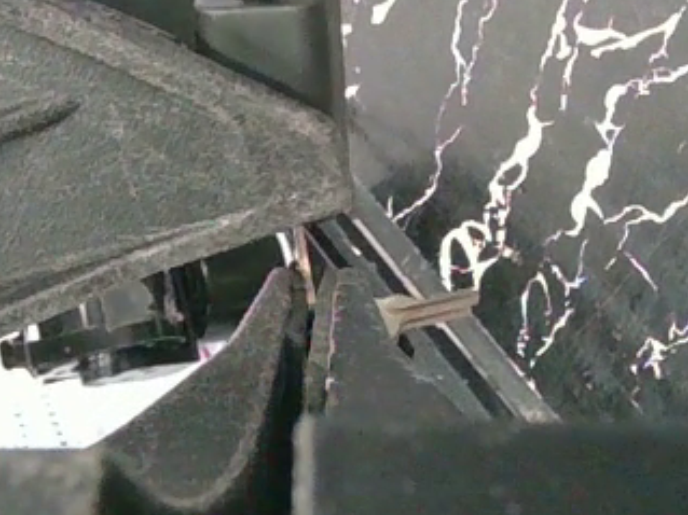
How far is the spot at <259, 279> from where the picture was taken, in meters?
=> 0.457 m
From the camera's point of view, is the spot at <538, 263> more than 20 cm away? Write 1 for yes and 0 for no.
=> 1
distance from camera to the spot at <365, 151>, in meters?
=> 0.437 m
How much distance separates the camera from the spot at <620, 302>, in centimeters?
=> 32.5 cm
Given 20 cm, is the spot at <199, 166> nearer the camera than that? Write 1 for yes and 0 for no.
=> 1
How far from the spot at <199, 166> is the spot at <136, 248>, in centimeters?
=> 1.4 cm
